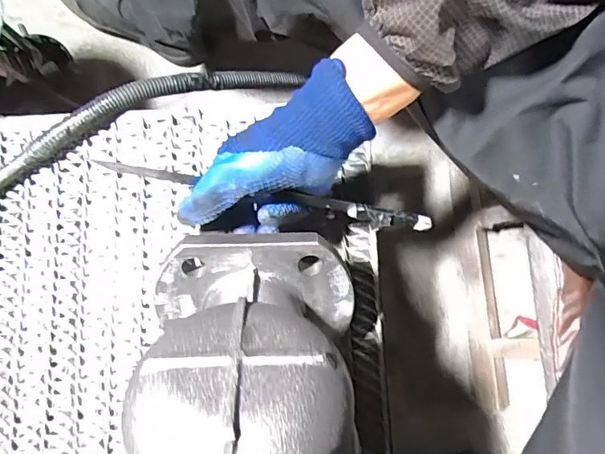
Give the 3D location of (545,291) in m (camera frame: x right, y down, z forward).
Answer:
(0.219, 0.058, 0.428)

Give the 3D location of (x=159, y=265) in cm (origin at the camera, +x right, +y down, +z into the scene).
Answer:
(-14.0, 3.8, 46.3)

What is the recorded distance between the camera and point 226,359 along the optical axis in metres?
0.239

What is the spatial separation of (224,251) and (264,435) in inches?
6.62

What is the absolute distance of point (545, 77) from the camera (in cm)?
32.2

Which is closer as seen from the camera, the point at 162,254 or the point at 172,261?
the point at 172,261

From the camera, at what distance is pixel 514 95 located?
0.338 meters

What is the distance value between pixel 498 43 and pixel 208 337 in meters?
0.250

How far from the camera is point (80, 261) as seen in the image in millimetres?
467

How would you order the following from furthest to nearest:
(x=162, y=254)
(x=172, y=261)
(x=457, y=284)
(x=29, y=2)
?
(x=29, y=2), (x=457, y=284), (x=162, y=254), (x=172, y=261)

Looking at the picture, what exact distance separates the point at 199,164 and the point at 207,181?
0.153 metres

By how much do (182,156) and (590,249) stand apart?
0.370 metres

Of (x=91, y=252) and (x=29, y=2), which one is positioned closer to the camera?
(x=91, y=252)

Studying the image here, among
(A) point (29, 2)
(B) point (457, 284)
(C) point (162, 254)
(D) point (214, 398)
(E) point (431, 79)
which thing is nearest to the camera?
(D) point (214, 398)

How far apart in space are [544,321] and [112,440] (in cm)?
41.0

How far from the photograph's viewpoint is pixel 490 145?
1.169 ft

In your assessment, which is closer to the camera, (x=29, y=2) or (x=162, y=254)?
(x=162, y=254)

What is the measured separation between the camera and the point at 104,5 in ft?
2.171

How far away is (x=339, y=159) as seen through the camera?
0.333 metres

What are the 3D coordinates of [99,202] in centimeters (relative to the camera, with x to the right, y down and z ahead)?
(-20.2, -2.4, 47.3)

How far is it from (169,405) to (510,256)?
1.804 ft

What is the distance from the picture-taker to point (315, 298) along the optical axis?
38.5 centimetres

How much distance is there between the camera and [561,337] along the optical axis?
16.20 inches
